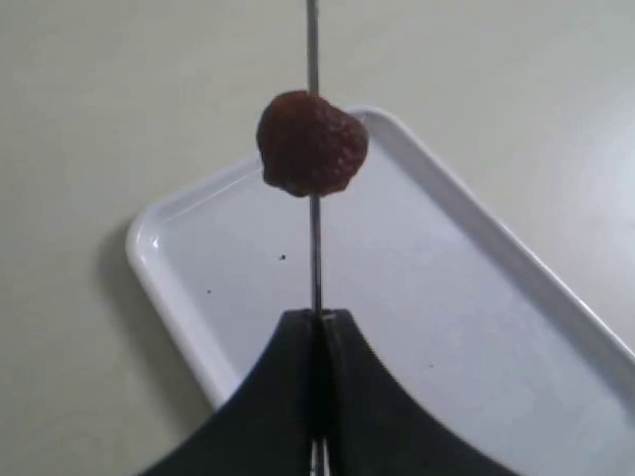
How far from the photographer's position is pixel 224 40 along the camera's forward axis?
38.1cm

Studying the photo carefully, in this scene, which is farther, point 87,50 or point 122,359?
point 87,50

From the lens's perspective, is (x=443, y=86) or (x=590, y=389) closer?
(x=590, y=389)

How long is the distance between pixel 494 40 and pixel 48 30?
340 millimetres

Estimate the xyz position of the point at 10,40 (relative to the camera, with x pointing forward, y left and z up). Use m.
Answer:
(0.360, 0.219, 0.141)

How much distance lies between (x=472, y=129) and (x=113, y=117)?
0.24 meters

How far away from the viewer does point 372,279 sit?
295mm

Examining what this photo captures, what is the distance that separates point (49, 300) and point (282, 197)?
0.456 feet

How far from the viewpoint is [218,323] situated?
0.27 m

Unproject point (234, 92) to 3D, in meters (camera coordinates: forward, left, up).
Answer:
(0.356, 0.059, 0.103)

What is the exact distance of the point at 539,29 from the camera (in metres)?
0.42

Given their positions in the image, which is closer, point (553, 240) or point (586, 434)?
point (586, 434)

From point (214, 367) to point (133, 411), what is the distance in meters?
0.04

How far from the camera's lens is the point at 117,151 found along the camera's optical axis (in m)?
0.32

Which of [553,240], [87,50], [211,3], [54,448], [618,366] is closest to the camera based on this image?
[54,448]

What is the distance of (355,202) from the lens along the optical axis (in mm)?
319

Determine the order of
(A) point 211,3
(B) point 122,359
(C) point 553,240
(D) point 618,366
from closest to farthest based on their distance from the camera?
(B) point 122,359 < (D) point 618,366 < (C) point 553,240 < (A) point 211,3

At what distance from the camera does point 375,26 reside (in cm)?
40.4

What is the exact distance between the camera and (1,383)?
0.25 meters

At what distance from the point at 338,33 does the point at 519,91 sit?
5.67 inches

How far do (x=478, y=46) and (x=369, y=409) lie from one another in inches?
15.31

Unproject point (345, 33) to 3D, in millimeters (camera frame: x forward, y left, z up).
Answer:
(396, -22, 160)

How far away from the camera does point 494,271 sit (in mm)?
305
